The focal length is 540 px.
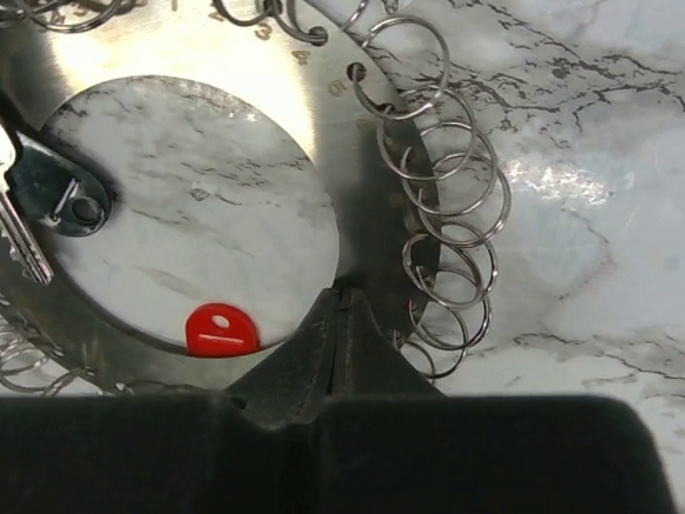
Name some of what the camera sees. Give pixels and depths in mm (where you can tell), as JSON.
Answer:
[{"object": "white-and-grey marble-look table", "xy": [637, 104], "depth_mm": 120}, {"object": "flat silver metal keyring", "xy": [272, 62]}]

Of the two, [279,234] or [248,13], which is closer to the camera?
[248,13]

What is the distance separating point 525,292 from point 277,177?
0.075m

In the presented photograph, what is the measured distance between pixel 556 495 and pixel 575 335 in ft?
0.450

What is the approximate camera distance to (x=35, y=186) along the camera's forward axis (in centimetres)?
14.3

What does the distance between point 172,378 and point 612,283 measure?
0.136 metres

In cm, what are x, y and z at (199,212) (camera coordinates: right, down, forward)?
(-3.9, -1.2, 14.8)

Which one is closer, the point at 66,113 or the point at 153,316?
the point at 66,113

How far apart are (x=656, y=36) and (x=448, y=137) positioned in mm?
50

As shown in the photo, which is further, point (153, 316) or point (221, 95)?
point (153, 316)

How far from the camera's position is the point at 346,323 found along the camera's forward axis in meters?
0.115

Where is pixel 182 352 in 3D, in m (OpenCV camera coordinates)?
(-0.050, 0.030, 0.174)

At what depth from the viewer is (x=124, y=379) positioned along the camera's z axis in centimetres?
18.0

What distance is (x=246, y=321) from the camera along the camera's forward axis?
0.543 ft

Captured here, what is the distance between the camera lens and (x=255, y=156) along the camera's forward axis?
0.138 metres

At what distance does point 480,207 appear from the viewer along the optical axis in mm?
137

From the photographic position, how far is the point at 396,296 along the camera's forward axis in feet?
0.496

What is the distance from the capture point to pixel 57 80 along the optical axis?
0.131 meters
